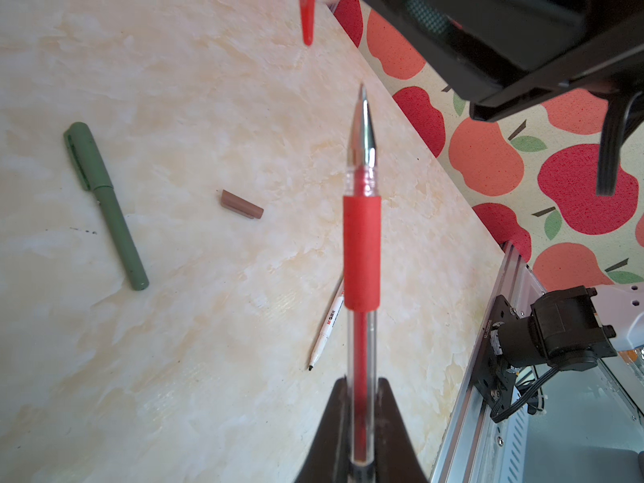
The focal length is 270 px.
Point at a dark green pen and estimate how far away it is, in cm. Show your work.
Position in the image: (80, 143)
Endpoints: (72, 124), (140, 289)
Size in pixels = √((140 − 72)² + (289 − 124)²) = 178 px
True size ≈ 13.7 cm
Depth = focal length × true size / size in pixels = 270 × 13.7 / 178 = 20.8 cm
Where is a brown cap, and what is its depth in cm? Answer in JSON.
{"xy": [233, 202], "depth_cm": 26.8}
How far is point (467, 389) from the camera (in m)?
0.359
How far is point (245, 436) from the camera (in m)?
0.201
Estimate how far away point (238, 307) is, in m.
0.236
